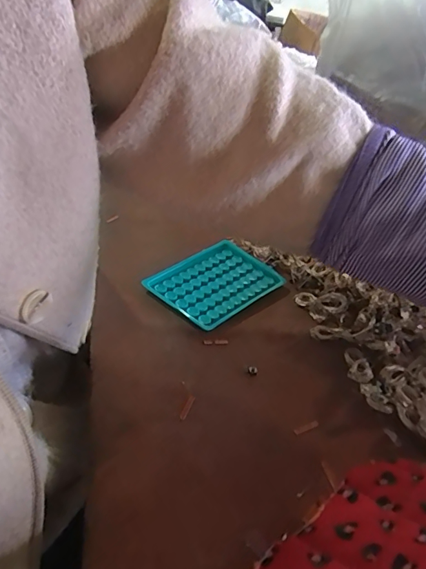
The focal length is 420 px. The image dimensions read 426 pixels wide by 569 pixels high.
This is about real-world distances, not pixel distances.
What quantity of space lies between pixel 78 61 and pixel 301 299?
31.2 centimetres

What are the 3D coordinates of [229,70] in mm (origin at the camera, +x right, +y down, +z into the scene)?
(10, -125, 246)

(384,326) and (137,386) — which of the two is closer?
(137,386)

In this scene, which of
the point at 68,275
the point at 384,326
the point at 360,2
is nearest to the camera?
the point at 68,275

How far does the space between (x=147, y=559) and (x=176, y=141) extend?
242 mm

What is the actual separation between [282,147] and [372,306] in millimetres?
221

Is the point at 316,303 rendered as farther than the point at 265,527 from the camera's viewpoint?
Yes

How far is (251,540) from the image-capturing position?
0.241 m

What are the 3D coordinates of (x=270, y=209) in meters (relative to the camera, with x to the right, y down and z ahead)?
(0.039, -0.051, 0.285)

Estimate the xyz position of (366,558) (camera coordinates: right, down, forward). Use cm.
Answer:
(8.6, 15.4, 23.5)

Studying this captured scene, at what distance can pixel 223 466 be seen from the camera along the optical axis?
0.277 metres

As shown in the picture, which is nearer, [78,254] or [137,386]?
[78,254]

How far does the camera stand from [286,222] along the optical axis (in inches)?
11.27

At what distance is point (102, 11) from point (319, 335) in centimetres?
31.3

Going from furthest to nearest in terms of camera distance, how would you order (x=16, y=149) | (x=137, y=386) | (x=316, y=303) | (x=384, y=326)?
(x=316, y=303) → (x=384, y=326) → (x=137, y=386) → (x=16, y=149)

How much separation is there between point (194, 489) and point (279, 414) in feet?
0.298

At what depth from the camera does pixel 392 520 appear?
255 mm

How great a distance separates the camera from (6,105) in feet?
0.679

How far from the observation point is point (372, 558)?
0.236 metres

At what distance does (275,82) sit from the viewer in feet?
0.839

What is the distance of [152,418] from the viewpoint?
1.002ft

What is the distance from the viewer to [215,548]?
236 mm

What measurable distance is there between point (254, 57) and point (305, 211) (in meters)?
0.100
